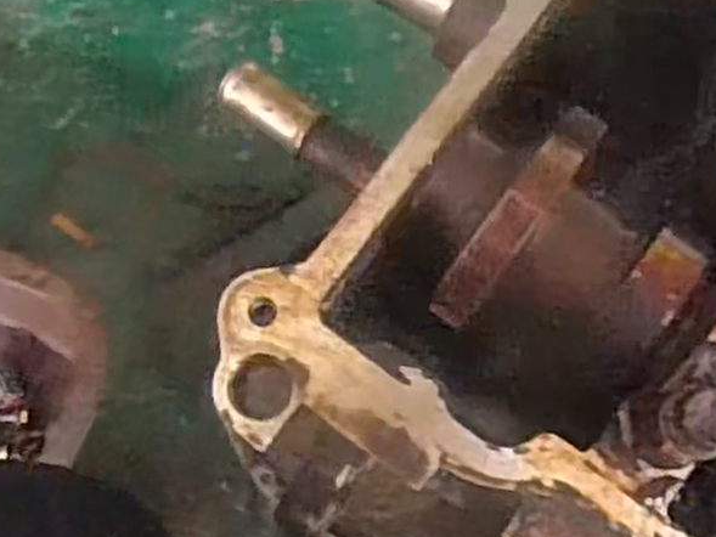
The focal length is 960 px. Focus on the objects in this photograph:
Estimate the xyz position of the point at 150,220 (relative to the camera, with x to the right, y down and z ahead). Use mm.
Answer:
(-163, -38, 739)

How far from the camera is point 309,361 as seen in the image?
0.205 metres

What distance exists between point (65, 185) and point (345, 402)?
1.940ft

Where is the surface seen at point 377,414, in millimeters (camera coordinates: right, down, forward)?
(3, 30, 203)

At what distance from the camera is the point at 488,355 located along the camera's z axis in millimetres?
205

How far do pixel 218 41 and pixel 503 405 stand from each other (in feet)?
2.174

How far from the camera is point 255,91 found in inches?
12.14

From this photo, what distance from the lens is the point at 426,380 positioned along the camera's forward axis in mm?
205

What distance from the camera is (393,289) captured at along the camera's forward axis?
0.208m

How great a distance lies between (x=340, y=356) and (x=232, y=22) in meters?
0.672

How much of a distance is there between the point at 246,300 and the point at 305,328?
14 millimetres

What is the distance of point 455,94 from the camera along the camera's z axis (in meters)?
0.217

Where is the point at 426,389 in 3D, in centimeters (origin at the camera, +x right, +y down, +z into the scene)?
(1.3, 2.5, 20.4)

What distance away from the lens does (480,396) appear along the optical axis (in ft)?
0.669

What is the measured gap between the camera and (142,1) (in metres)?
0.823

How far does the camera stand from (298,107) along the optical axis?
31.2cm
